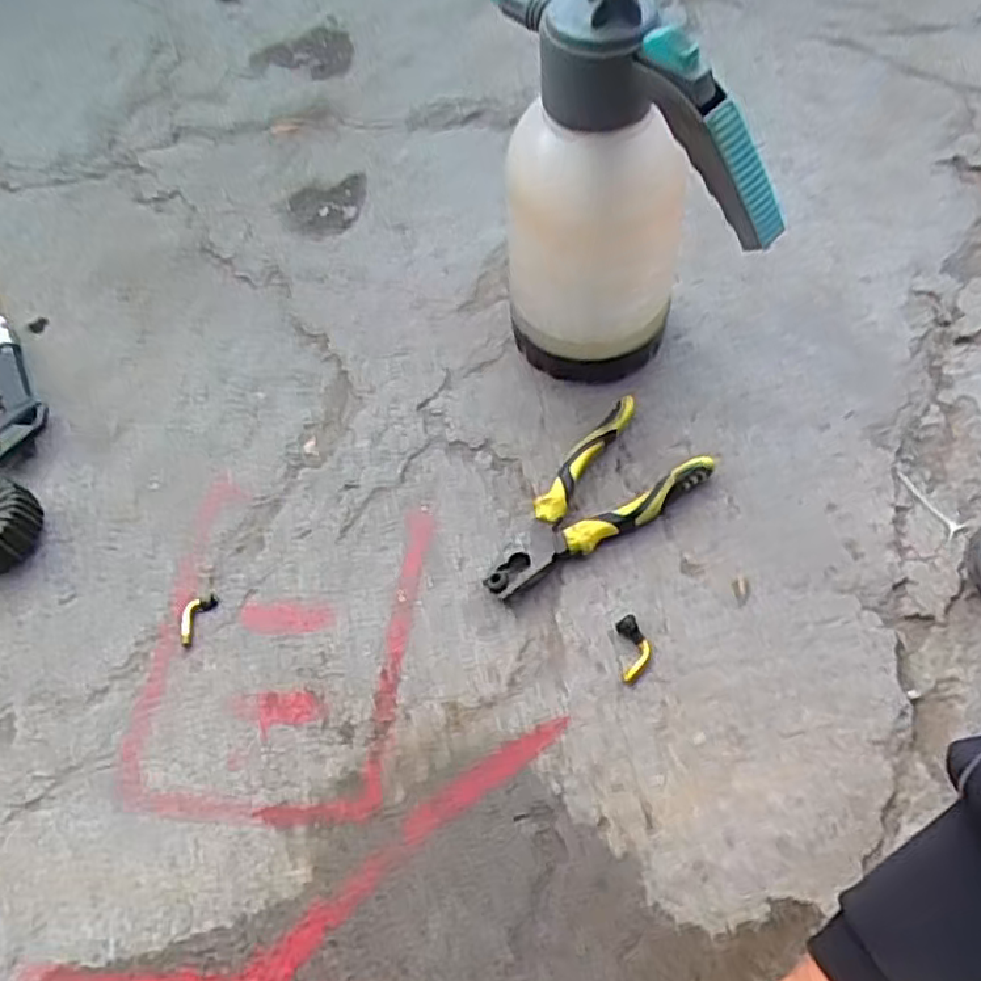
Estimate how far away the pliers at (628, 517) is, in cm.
63.8
